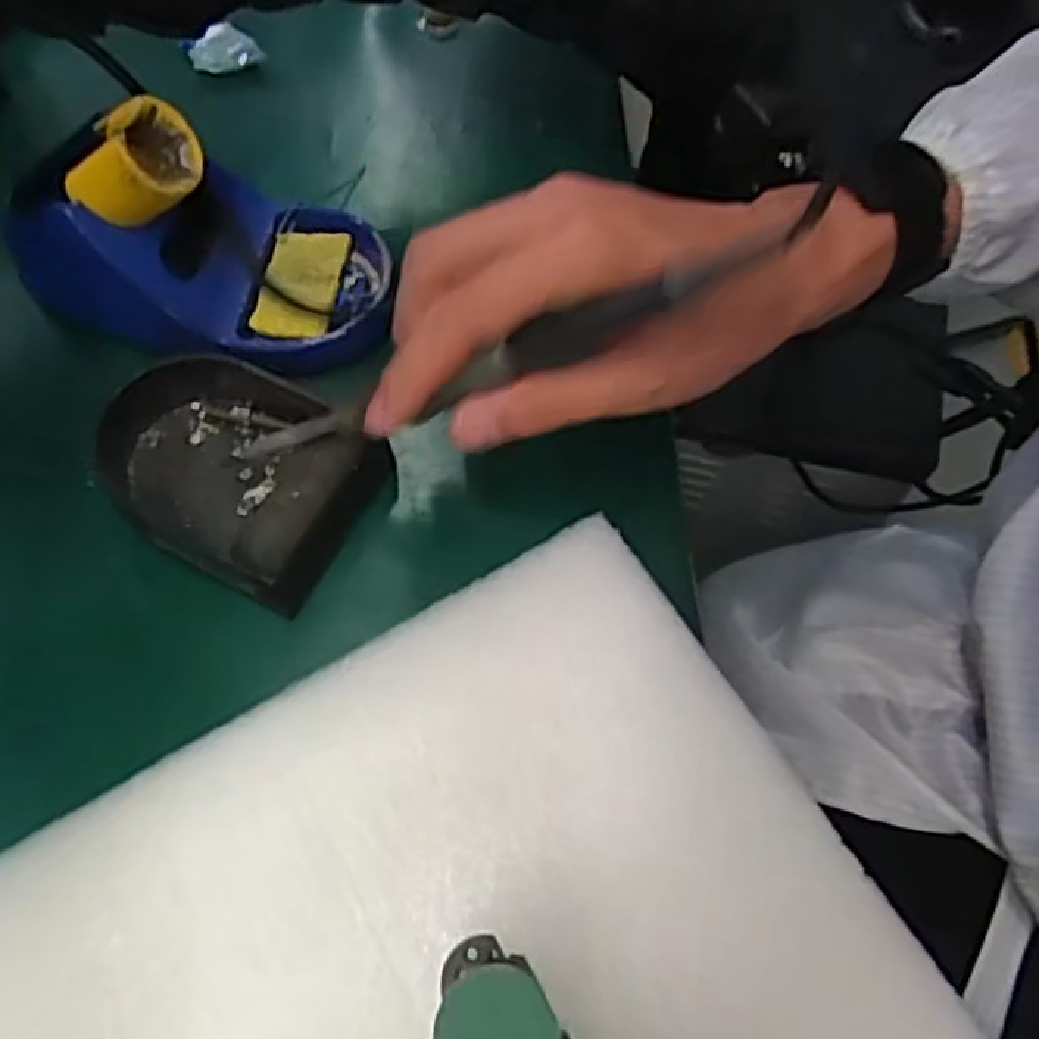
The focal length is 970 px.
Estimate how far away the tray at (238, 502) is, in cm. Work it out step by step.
Edges: (114, 395), (343, 542)
Physical size: about 10.5 cm
Size in pixels = sqrt((343 - 114)^2 + (542 - 395)^2) = 272 px
Distance from the camera = focal length * physical size / size in pixels = 970 * 10.5 / 272 = 37.4 cm
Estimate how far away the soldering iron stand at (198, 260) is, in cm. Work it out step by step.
Edges: (12, 192), (385, 337)
Physical size: about 15.9 cm
Size in pixels = sqrt((385 - 12)^2 + (337 - 192)^2) = 400 px
Distance from the camera = focal length * physical size / size in pixels = 970 * 15.9 / 400 = 38.6 cm
